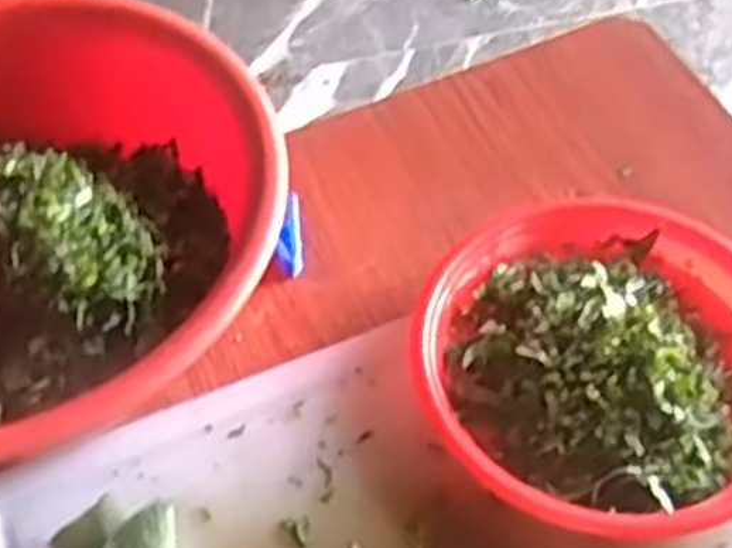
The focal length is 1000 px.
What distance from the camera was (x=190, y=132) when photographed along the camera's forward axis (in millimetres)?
636

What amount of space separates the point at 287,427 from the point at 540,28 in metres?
1.12

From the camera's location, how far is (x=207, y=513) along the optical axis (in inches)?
20.42

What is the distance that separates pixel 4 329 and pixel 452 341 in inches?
9.70

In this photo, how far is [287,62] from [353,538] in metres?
1.05

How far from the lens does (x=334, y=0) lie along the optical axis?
60.54 inches

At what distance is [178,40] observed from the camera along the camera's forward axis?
606 mm

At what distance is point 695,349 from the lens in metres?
0.56

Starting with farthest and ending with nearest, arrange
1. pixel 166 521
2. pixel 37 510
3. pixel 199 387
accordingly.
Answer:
pixel 199 387
pixel 37 510
pixel 166 521

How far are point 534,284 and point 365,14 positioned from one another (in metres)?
1.03

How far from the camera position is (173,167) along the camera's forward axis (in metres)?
0.64

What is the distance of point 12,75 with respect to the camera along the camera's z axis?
2.122 ft

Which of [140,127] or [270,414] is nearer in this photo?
[270,414]

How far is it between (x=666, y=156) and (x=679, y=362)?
186 mm

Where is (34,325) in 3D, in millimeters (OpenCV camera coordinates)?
(-176, 27, 526)

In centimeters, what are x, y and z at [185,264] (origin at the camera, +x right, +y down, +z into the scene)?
(-10.1, -0.5, 55.9)

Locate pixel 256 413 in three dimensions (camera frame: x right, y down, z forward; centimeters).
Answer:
(-6.1, 7.7, 55.7)

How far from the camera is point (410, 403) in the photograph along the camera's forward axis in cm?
55.1

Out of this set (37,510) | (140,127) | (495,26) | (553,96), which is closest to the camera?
(37,510)

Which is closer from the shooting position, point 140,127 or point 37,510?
point 37,510

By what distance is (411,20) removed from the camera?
152.3 centimetres

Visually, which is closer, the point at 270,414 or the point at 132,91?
the point at 270,414

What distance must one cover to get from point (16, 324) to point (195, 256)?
4.17 inches
